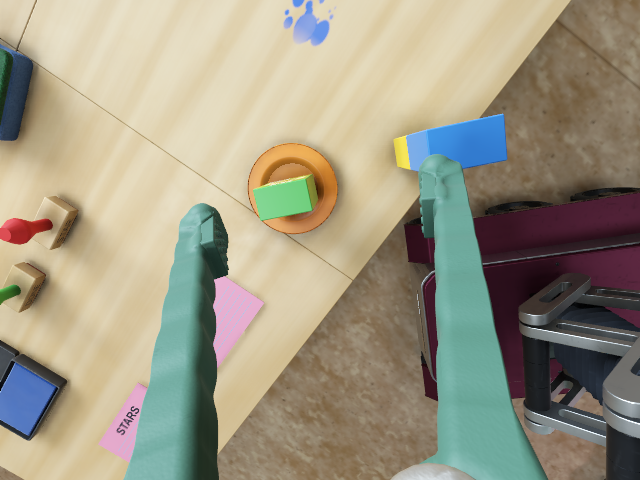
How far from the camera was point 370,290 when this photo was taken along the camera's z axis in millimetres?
1115

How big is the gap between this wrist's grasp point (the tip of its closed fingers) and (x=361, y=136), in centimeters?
22.6

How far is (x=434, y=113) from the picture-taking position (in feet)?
1.192

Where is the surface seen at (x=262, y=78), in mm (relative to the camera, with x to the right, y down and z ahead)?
(-61, -170, 366)

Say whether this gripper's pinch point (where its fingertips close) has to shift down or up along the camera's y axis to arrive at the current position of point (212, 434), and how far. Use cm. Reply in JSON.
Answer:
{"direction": "down", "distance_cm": 6.1}

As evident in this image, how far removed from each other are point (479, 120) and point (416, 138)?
4.7 cm

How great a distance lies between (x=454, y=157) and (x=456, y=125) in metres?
0.020

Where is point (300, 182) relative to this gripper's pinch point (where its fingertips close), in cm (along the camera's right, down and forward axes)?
(-1.7, -3.2, 13.7)

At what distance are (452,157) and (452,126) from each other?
0.020 m

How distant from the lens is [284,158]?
37.5 cm

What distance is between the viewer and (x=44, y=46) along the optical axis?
0.372 metres

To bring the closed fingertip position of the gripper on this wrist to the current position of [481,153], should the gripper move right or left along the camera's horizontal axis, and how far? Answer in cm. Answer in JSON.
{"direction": "right", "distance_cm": 10.7}

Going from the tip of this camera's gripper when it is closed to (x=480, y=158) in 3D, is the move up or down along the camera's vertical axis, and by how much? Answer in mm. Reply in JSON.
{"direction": "up", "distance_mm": 35}

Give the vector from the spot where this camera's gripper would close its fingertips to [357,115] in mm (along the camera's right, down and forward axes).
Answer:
(40, -113, 196)

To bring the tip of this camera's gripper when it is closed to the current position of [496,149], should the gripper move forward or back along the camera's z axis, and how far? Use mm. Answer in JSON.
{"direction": "forward", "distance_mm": 55}

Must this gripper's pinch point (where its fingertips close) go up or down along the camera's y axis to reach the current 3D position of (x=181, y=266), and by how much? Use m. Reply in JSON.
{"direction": "down", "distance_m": 0.029}

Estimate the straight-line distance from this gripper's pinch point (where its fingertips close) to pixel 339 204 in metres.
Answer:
0.222

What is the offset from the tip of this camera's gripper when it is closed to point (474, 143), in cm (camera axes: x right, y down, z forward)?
(10.2, -4.4, 5.5)

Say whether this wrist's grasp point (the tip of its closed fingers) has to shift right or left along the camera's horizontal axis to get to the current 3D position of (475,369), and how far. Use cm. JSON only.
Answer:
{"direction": "right", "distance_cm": 3.0}

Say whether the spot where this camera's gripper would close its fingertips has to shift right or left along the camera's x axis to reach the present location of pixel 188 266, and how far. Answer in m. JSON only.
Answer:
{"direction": "left", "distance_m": 0.047}
